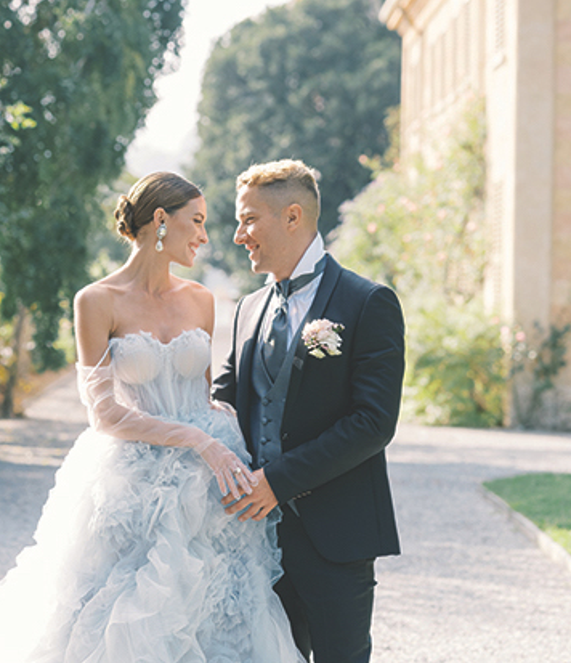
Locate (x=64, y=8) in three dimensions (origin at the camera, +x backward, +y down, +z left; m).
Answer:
(-17.15, -4.28, 2.93)

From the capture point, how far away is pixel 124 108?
1776 cm

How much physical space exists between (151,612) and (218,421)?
24.3 inches

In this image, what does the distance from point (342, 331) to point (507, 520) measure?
762 cm

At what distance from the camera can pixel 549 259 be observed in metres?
18.5

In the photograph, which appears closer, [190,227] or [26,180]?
[190,227]

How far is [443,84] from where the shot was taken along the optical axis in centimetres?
2479

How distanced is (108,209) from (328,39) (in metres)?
21.1

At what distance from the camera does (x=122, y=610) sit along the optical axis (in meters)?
3.52

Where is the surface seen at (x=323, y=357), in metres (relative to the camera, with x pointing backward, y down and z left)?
(-3.59, 0.07, -0.10)

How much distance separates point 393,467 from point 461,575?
566 centimetres

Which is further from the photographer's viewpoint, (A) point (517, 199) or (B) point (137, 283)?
(A) point (517, 199)

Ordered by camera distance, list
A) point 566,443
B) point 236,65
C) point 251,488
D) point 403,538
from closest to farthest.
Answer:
point 251,488 < point 403,538 < point 566,443 < point 236,65

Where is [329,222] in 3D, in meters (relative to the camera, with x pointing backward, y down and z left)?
(-41.39, -3.46, -1.39)

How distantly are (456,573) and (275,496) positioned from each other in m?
5.26

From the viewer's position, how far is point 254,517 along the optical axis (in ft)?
11.8

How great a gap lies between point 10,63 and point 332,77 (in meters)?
23.8

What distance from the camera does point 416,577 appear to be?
8.47m

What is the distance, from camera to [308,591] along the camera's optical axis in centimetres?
362

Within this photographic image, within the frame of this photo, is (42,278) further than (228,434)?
Yes

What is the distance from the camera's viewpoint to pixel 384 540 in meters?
3.60

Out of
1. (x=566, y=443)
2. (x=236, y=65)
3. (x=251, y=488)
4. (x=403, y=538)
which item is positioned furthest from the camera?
(x=236, y=65)

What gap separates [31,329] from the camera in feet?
79.3
